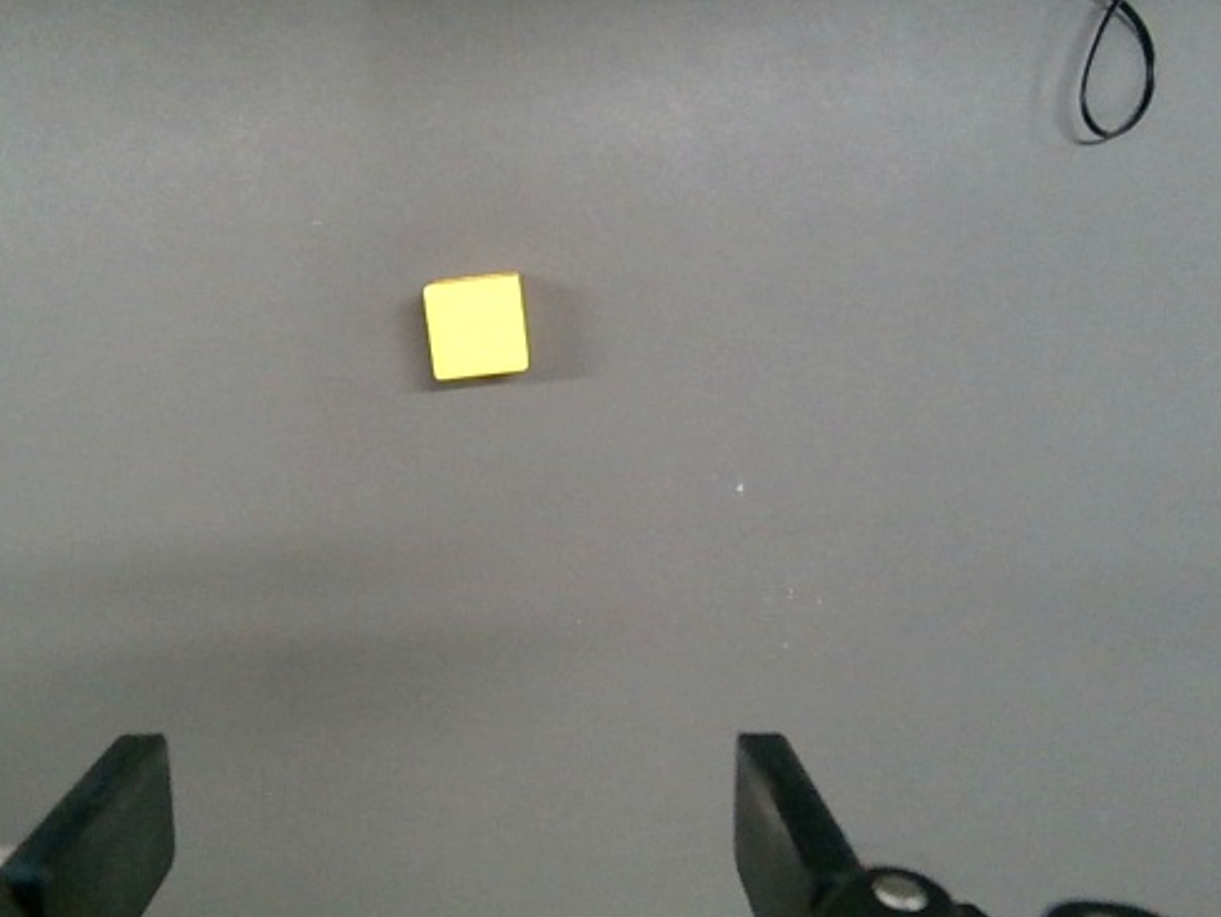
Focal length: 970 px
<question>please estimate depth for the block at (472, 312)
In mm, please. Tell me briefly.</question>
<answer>Approximately 514 mm.</answer>
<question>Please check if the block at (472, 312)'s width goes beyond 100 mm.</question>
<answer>No.</answer>
